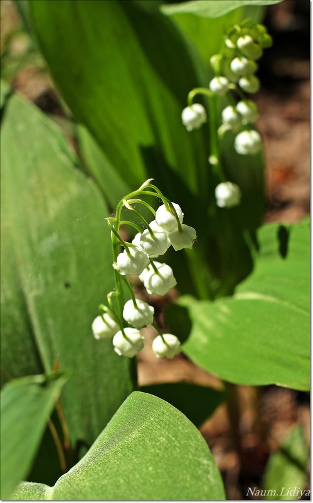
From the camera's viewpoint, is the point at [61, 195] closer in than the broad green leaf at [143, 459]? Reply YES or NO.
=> NO
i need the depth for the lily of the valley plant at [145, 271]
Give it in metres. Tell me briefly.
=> Close to 0.177 meters.
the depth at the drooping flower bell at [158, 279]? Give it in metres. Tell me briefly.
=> Close to 0.174 meters.
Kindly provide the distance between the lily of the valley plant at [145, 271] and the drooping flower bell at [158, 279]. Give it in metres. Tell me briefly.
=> The distance is about 0.004 meters.
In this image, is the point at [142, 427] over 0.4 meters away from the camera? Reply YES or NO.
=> NO
